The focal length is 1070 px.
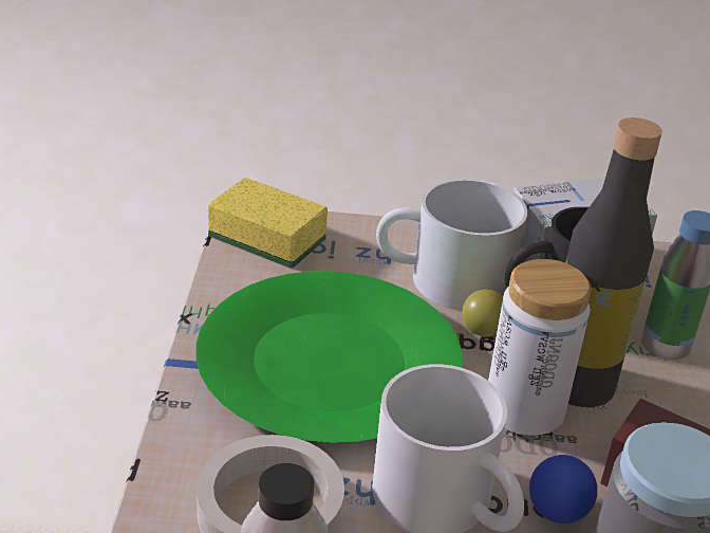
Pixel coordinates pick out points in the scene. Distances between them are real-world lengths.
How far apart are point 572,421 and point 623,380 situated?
0.240 feet

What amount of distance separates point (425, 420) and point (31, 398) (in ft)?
4.694

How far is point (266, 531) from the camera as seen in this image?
1.910ft

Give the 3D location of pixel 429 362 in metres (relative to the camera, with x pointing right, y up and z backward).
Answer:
(0.060, -0.076, -0.855)

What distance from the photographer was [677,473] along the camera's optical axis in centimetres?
62.5

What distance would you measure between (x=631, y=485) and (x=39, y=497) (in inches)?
55.84

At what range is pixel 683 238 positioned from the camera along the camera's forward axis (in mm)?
845

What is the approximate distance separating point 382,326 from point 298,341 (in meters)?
0.074

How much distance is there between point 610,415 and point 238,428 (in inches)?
11.35

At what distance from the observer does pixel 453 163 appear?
2.879m

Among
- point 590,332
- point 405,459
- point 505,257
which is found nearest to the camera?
point 405,459

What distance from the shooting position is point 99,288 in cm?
232.5

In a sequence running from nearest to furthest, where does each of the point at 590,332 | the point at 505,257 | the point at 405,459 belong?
the point at 405,459
the point at 590,332
the point at 505,257

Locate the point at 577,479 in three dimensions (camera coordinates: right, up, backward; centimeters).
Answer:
(14.9, -14.2, -71.4)

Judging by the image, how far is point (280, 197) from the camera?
0.997 meters

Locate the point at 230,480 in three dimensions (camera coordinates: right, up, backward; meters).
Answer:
(-0.086, -0.149, -0.750)

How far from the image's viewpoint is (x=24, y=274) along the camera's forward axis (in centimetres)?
234.9

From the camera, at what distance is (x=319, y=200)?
8.788 ft

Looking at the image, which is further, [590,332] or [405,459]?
[590,332]

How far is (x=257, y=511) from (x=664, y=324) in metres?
0.432

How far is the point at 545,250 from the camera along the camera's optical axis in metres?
0.883
